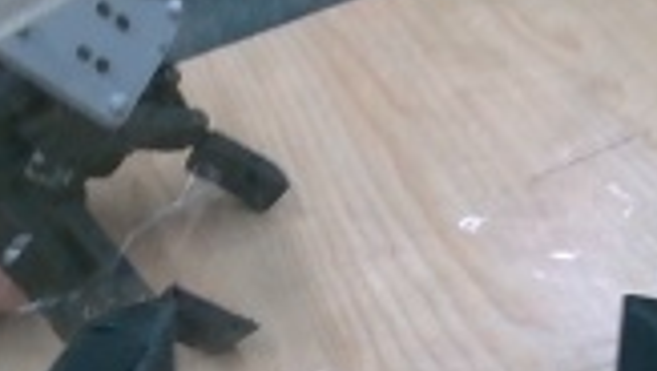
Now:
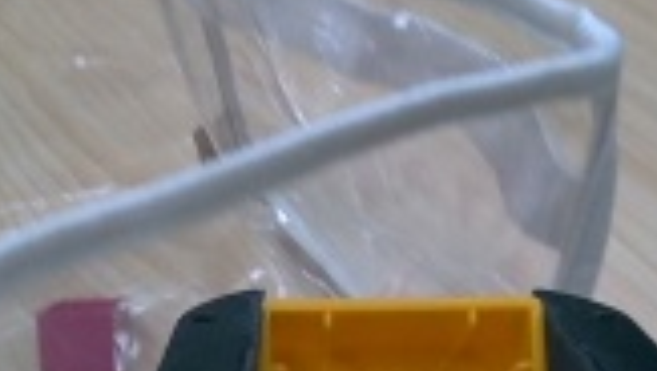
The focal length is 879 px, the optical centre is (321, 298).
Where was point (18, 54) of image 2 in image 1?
[382, 111]
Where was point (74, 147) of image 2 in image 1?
[448, 253]
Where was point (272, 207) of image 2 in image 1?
out of view
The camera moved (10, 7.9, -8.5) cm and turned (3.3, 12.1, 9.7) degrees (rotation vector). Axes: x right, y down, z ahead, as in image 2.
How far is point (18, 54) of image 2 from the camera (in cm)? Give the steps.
Match in image 1: (382, 111)
Lens distortion: small
Corrected for the turn = (382, 111) rotated by (-3.3, -12.1, -9.7) degrees = (168, 170)
Disparity in x = 168 - 18 = 150 px
Pixels from centre = 168 - 321 = -153 px
Depth = (focal length × move right - pixels from centre × move ahead) / disparity = (879 × 10 - (-153) × (-8.5)) / 150 = (8790 - 1300.5) / 150 = 7489.5 / 150 = 49.9 cm
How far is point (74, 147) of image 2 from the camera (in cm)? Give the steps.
Match in image 1: (448, 253)
Lens distortion: small
Corrected for the turn = (448, 253) rotated by (-3.3, -12.1, -9.7) degrees = (257, 299)
Disparity in x = 257 - 74 = 183 px
Pixels from centre = 257 - 321 = -64 px
Depth = (focal length × move right - pixels from centre × move ahead) / disparity = (879 × 10 - (-64) × (-8.5)) / 183 = (8790 - 544) / 183 = 8246 / 183 = 45.1 cm
